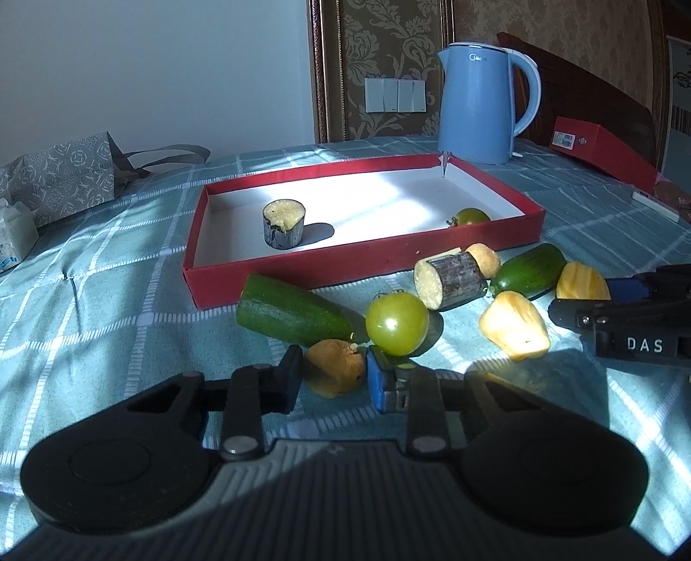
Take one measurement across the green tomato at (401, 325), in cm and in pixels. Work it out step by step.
True size ≈ 3.4 cm
Endpoints: (372, 302), (422, 341)
Size in the image = sqrt((422 - 372)^2 + (341 - 302)^2) = 63 px
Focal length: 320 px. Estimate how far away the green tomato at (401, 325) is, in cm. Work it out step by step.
Distance from the camera = focal length * true size / size in the image = 320 * 3.4 / 63 = 17.3 cm
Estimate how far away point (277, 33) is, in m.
0.585
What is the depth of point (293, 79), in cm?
65.6
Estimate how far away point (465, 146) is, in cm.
53.0
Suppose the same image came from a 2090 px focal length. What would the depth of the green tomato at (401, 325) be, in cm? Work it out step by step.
Distance from the camera = focal length * true size / size in the image = 2090 * 3.4 / 63 = 112.8 cm
